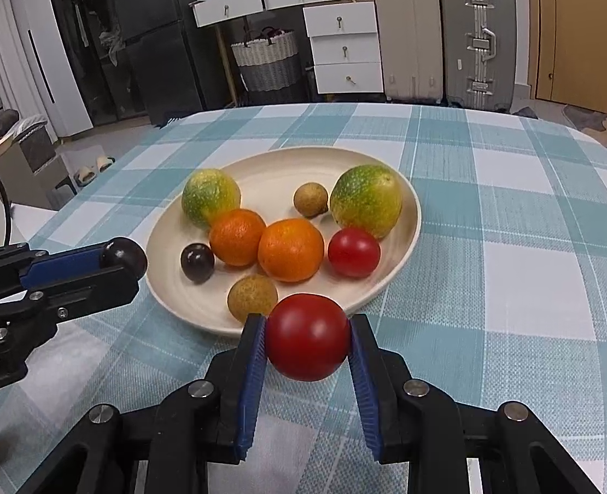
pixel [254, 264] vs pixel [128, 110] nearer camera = pixel [254, 264]
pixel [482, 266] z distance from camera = 22.2 cm
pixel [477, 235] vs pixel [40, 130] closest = pixel [477, 235]
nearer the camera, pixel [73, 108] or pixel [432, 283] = pixel [432, 283]
